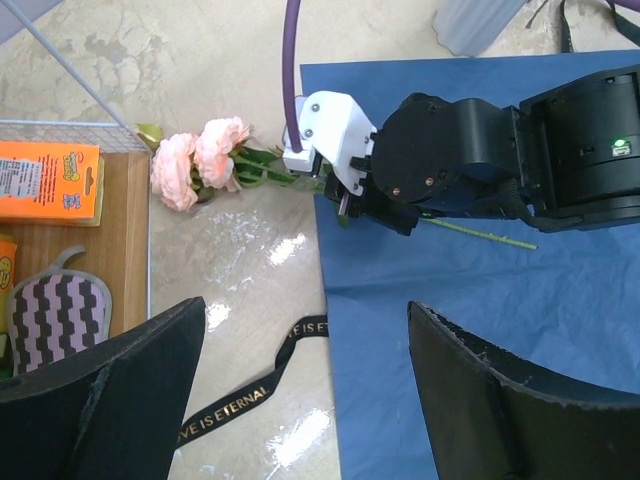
What's the depth of pixel column 260, row 174 in this frame? No need to be exact. Reply in plain English.
Estimated at 425 mm.
What depth would a depth sensor at the camera report for pixel column 183, row 275? No need to be exact. Reply in plain English.
Its depth is about 418 mm.
Given pixel column 162, row 258 and pixel column 341, row 145, return the one farther from the camera. Reply in plain English.
Pixel column 162, row 258 lies farther out.
Depth of pixel column 404, row 292 from the viewer? No need to be exact. Reply in plain English.
The depth is 442 mm.
